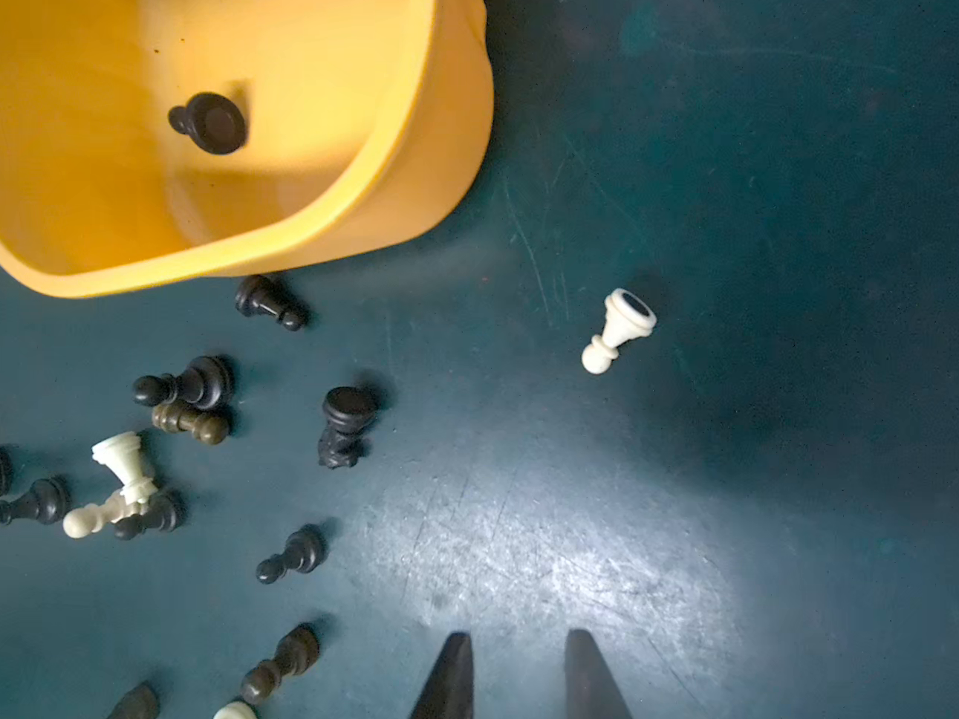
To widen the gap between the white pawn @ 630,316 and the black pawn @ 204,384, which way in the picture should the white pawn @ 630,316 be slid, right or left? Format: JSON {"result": "right"}
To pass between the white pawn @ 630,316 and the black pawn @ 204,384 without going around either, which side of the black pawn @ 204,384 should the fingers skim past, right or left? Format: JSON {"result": "right"}
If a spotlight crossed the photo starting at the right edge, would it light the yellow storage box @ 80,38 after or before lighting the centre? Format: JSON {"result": "after"}
